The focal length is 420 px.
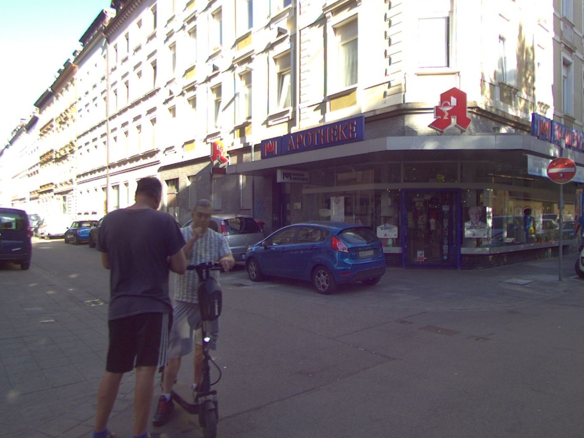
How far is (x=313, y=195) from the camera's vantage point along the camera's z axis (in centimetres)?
1464

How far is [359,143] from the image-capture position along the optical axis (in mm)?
10632

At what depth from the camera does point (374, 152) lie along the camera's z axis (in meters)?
10.8

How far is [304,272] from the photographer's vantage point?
30.2ft

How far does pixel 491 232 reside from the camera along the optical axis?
1272 centimetres

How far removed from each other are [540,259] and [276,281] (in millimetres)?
9329

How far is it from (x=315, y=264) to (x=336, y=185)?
7552 millimetres

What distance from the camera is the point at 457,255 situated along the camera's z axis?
12096 millimetres

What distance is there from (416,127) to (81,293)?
29.9 ft

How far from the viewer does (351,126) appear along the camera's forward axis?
11.0 metres

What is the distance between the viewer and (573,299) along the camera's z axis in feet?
25.4

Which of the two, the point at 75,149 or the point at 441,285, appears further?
the point at 75,149

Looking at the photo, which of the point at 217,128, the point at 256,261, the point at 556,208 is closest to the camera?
the point at 256,261

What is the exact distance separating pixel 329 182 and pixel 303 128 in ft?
12.7

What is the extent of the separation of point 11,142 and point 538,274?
286ft

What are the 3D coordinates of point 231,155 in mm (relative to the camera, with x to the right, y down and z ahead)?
(-2662, -2679, 18282)

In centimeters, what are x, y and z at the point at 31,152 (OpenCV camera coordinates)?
(-3676, -895, 5777)

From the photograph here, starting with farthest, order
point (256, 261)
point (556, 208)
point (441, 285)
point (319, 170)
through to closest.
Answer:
point (556, 208) > point (319, 170) > point (256, 261) > point (441, 285)

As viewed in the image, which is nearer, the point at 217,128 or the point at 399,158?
the point at 399,158

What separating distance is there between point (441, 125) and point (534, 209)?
8.62 metres

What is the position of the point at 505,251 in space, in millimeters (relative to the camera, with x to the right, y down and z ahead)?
(6482, 939, 12905)

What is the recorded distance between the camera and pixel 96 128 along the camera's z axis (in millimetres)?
33938

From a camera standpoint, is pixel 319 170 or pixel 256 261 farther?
pixel 319 170
